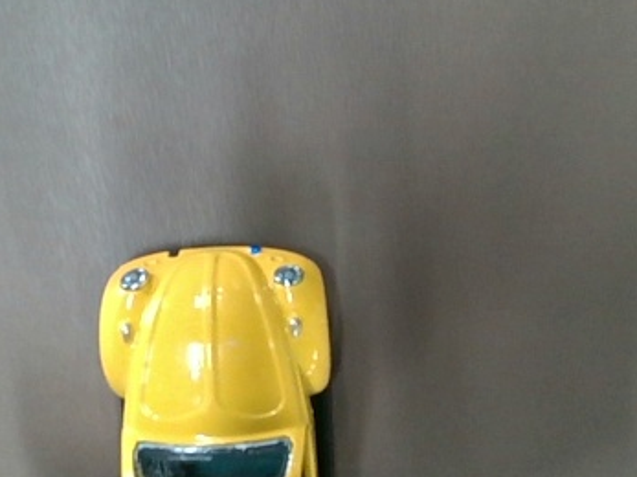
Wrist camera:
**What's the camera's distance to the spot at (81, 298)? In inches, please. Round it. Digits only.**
6

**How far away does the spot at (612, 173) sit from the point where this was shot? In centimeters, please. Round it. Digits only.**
16

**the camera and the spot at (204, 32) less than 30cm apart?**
Yes

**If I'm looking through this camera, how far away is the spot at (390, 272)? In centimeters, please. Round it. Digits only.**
16

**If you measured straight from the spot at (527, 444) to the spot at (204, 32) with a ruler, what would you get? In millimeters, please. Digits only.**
117

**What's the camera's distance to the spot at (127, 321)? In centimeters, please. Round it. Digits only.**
14

